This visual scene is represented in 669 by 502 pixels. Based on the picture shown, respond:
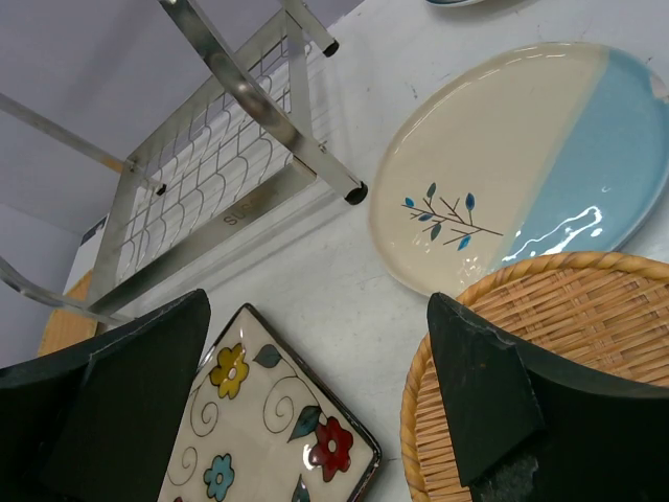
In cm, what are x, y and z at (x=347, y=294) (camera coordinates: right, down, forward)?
(1.1, 3.1, 34.1)

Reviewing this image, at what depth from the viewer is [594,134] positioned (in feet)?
0.821

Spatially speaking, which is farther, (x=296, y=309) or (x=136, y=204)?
(x=136, y=204)

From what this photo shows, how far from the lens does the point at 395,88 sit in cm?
41.4

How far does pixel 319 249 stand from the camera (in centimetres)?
38.7

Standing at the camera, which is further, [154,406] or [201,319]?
[201,319]

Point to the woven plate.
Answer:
[544, 342]

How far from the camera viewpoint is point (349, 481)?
10.05 inches

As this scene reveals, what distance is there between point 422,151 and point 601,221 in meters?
0.153

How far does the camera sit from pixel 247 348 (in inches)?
14.77

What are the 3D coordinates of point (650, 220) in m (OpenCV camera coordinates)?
(0.170, -0.020, 0.217)

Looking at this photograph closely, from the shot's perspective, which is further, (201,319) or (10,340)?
(10,340)

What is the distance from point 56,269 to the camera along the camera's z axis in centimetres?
89.8

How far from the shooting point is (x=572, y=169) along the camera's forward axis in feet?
0.823

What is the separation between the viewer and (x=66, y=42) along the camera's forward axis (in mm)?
597

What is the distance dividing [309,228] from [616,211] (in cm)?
25.8

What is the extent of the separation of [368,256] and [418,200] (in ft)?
0.204

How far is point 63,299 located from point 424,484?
47.2cm
